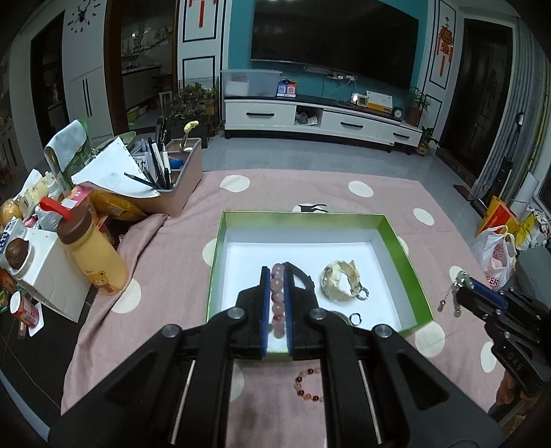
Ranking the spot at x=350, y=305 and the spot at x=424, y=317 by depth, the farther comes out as the spot at x=350, y=305.
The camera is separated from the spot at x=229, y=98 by 1.52 m.
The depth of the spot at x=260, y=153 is 1.62 m.
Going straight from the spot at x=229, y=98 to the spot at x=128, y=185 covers 1.54 m.
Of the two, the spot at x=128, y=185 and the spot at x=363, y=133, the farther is the spot at x=363, y=133.
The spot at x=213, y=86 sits 1.66 m from the camera.
